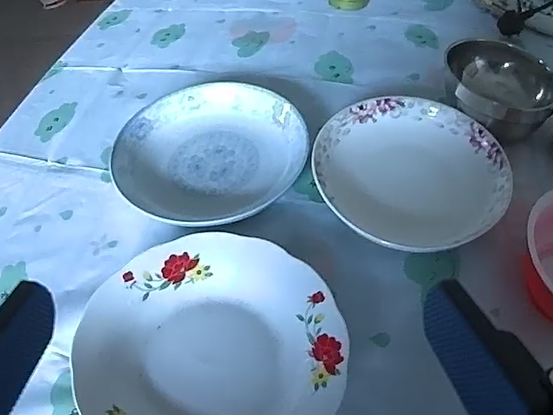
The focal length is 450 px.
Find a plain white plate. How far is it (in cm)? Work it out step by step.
Position in the image: (211, 154)
Opposite edges: (119, 191), (302, 118)
Apparent size = √((302 - 119)² + (191 - 118)²) = 197 px
Physical size ≈ 17.4 cm
Depth = focal length × physical size / apparent size = 450 × 17.4 / 197 = 39.7 cm
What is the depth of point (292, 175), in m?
0.350
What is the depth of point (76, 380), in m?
0.246
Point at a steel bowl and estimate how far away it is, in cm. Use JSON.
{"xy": [499, 84], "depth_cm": 40.3}
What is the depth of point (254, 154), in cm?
40.8
